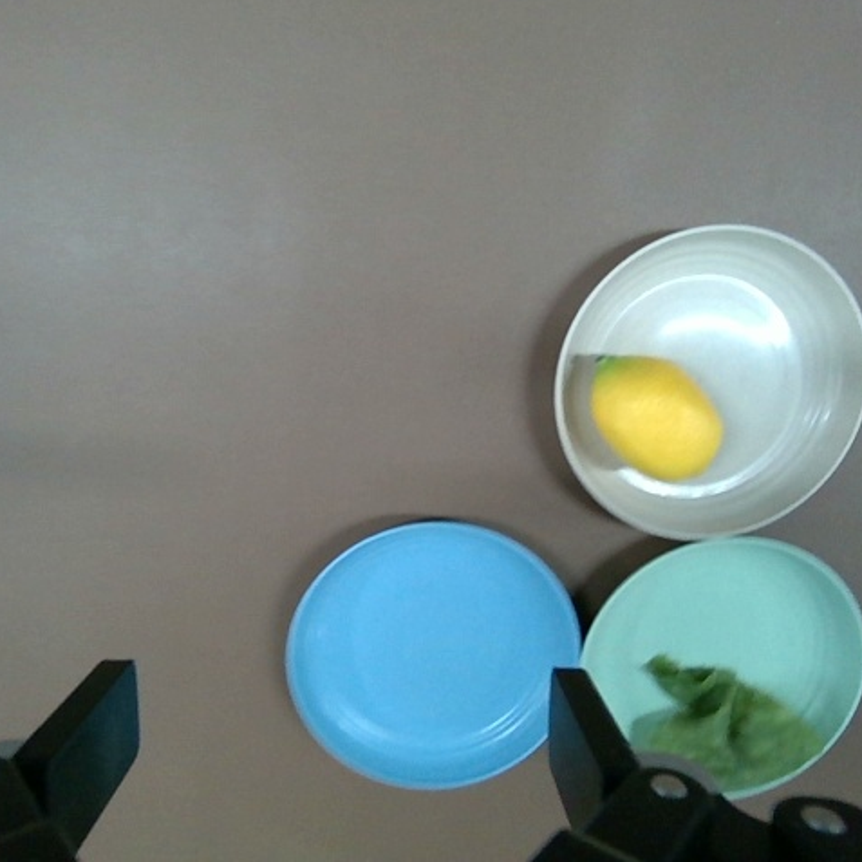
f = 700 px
**Question:** What depth would a depth sensor at the camera report for the lemon at <658, 420>? Roughly is fine.
**Answer:** 40 centimetres

**Question:** Give your best guess for how wide the lemon at <658, 420> is. Roughly is fine.
**Answer:** 7 centimetres

**Question:** Measure the straight-line distance from the lemon at <658, 420> to the mint green plate at <754, 608>. Roughly is fine.
**Answer:** 18 centimetres

